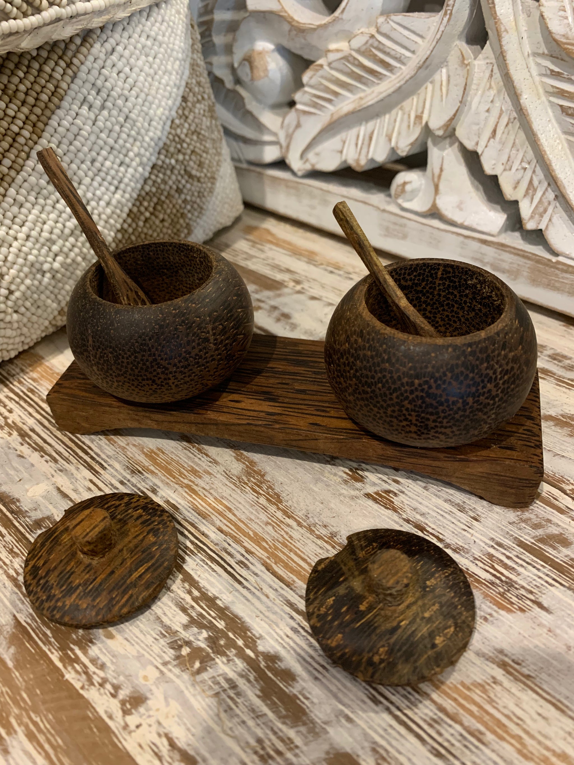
**Question:** What's the 3D distance the wooden spoon @ (91, 232) to the round wooden lid @ (391, 608)?
A: 0.112 m
B: 0.063 m
C: 0.351 m
D: 0.199 m
**Answer:** D

**Question:** Quick check: how far is the round coconut wood bowl @ (432, 366) from the wooden stand @ (311, 423)?
A: 0.067 m
B: 0.039 m
**Answer:** A

**Question:** I'm curious how wide the round coconut wood bowl @ (432, 366) is.
A: 0.079 m
B: 0.016 m
C: 0.047 m
D: 0.027 m
**Answer:** A

**Question:** Which object, the wooden stand @ (311, 423) or the round wooden lid @ (391, 608), has more distance to the camera?
A: the round wooden lid
B: the wooden stand
**Answer:** B

**Question:** length the wooden stand @ (311, 423) please
A: 0.696 m
B: 0.383 m
C: 0.210 m
D: 0.116 m
**Answer:** C

